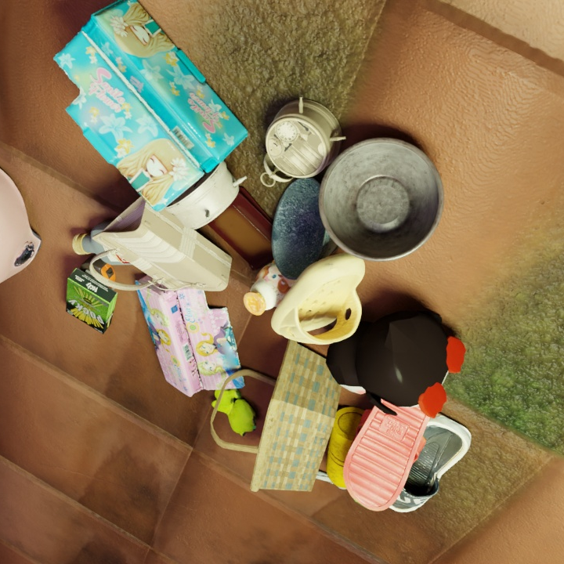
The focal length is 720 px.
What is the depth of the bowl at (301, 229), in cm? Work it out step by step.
Endpoints: (289, 183), (305, 269)
Physical size ≈ 11.5 cm
Size in pixels = √((305 - 289)² + (269 - 183)²) = 87 px
Depth = focal length × physical size / size in pixels = 720 × 11.5 / 87 = 95.2 cm
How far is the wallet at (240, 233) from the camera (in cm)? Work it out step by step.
Endpoints: (223, 212), (272, 260)
Physical size ≈ 10.0 cm
Size in pixels = √((272 - 223)² + (260 - 212)²) = 69 px
Depth = focal length × physical size / size in pixels = 720 × 10.0 / 69 = 104.3 cm
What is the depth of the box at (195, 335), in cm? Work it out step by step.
Endpoints: (159, 289), (191, 396)
Physical size ≈ 18.9 cm
Size in pixels = √((191 - 159)² + (396 - 289)²) = 112 px
Depth = focal length × physical size / size in pixels = 720 × 18.9 / 112 = 121.5 cm
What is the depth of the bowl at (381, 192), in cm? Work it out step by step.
Endpoints: (318, 199), (443, 199)
Physical size ≈ 15.2 cm
Size in pixels = 443 - 318 = 125 px
Depth = focal length × physical size / size in pixels = 720 × 15.2 / 125 = 87.6 cm
